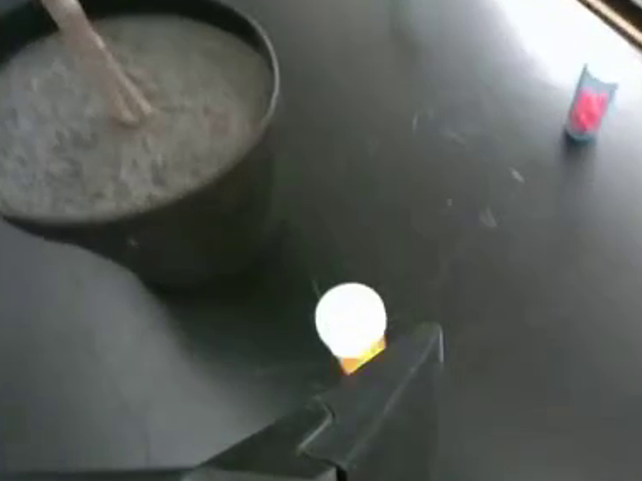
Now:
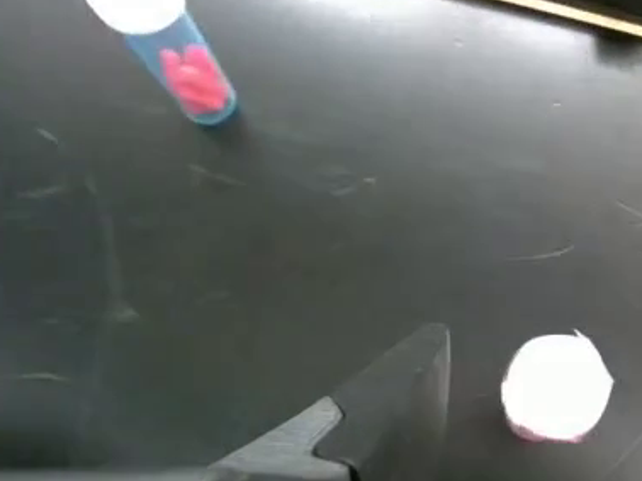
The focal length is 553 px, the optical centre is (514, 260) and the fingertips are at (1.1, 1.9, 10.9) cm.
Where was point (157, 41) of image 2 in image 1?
[597, 84]
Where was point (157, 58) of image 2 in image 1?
[580, 86]
